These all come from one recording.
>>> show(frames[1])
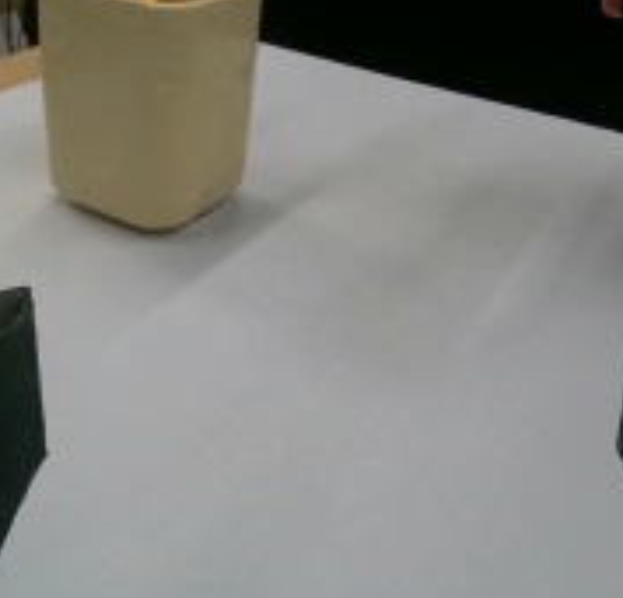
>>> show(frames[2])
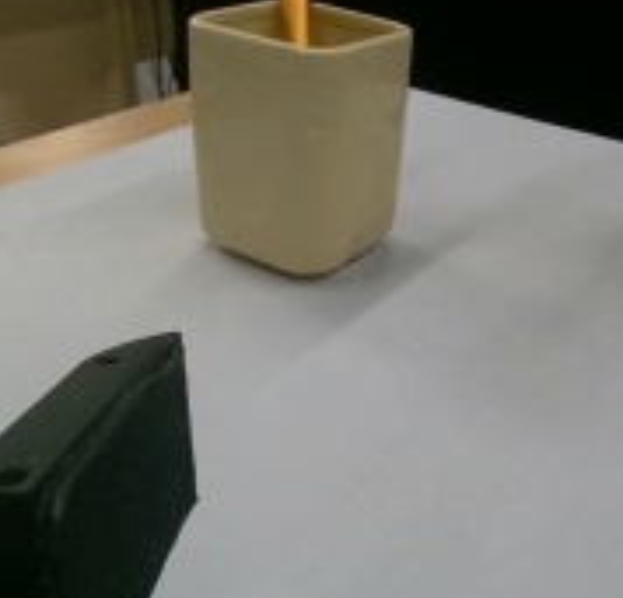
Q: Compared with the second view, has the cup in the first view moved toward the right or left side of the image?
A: Left
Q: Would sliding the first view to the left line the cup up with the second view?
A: No
